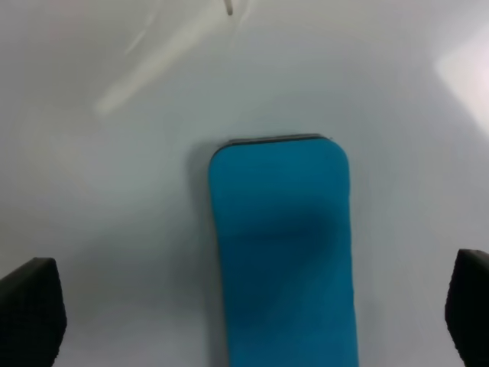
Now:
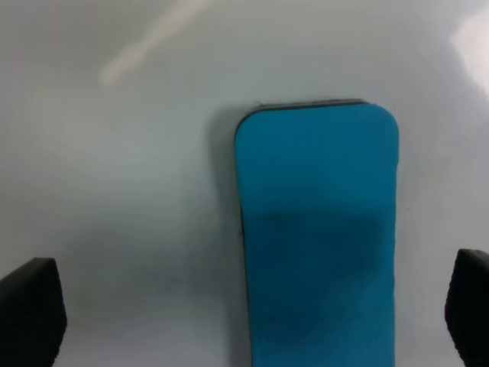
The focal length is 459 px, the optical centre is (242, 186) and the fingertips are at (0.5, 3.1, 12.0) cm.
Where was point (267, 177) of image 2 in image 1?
[238, 202]
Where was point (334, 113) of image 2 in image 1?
[293, 147]
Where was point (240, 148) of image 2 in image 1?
[213, 177]
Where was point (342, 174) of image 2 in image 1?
[302, 199]
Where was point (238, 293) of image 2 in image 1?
[215, 303]
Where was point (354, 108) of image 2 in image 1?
[311, 142]
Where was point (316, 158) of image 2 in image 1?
[279, 185]
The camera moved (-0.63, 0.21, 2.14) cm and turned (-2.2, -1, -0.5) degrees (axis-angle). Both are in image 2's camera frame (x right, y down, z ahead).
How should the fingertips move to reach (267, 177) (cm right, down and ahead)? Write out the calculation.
Same point in image 1: (238, 202)
Lens distortion: small
With the camera's turn undone = (238, 202) rotated by (2.2, 1, 0.5) degrees = (246, 184)
Disparity in x = 246 - 267 = -21 px
Pixels from centre = 246 - 242 = 4 px
Depth = (focal length * move right - pixels from centre * move ahead) / disparity = (459 * (-0.63) - 4 * 2.14) / (-21) = (-289.17 - 8.56) / (-21) = -297.73 / (-21) = 14.2 cm
Right of the camera = (x - centre x) * depth / focal length = (267 - 242) * 14.2 / 459 = 0.8 cm
Down from the camera = (y - centre y) * depth / focal length = (177 - 186) * 14.2 / 459 = -0.3 cm
Offset = (right, down, depth) - fingertips = (0.8, -0.3, 14.2) - (0.5, 3.1, 12.0) = (0.3, -3.4, 2.2) cm
Would closing now pinch that exact spot? no
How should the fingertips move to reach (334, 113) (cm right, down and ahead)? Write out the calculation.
Same point in image 1: (293, 147)
Lens distortion: small
With the camera's turn undone = (293, 147) rotated by (2.2, 1, 0.5) degrees = (302, 130)
Disparity in x = 302 - 334 = -32 px
Pixels from centre = 302 - 242 = 60 px
Depth = (focal length * move right - pixels from centre * move ahead) / disparity = (459 * (-0.63) - 60 * 2.14) / (-32) = (-289.17 - 128.4) / (-32) = -417.57 / (-32) = 13.0 cm
Right of the camera = (x - centre x) * depth / focal length = (334 - 242) * 13.0 / 459 = 2.6 cm
Down from the camera = (y - centre y) * depth / focal length = (113 - 186) * 13.0 / 459 = -2.1 cm
Offset = (right, down, depth) - fingertips = (2.6, -2.1, 13.0) - (0.5, 3.1, 12.0) = (2.1, -5.2, 1.0) cm
Would closing now pinch that exact spot? no
